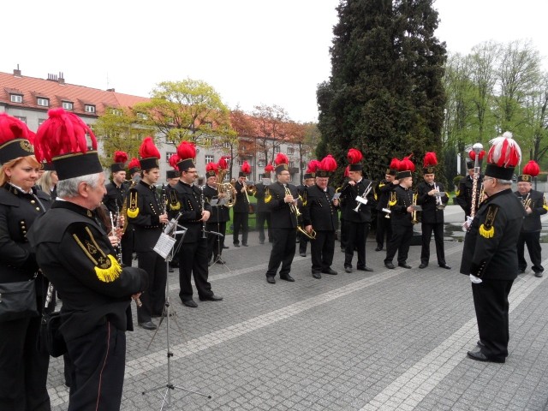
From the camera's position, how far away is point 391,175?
11469 millimetres

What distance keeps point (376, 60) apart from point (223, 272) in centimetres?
873

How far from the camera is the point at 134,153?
42344mm

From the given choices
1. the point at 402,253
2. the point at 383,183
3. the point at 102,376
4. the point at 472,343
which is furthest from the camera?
the point at 383,183

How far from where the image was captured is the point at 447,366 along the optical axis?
4.61 metres

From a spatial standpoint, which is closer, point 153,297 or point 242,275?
point 153,297

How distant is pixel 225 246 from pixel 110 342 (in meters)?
10.1

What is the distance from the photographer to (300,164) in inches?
2164

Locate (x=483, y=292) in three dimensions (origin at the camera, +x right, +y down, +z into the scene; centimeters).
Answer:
(237, 98, 473)

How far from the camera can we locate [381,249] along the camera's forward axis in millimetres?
12250

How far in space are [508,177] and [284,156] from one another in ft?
15.3

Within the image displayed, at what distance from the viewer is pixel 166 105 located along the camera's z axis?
43.2 m

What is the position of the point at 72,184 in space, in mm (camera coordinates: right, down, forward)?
(-1221, -127, 2527)

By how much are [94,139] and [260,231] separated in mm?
10958

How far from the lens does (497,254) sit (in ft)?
15.3

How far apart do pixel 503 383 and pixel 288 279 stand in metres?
4.77

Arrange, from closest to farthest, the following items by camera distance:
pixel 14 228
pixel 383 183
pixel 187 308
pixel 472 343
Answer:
pixel 14 228
pixel 472 343
pixel 187 308
pixel 383 183

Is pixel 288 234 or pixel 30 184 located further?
pixel 288 234

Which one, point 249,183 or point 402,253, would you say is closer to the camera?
point 402,253

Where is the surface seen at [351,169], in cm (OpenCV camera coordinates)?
(180, -83, 970)

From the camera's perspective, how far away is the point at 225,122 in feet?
150

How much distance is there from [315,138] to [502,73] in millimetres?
21858

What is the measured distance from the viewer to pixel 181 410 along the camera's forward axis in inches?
144
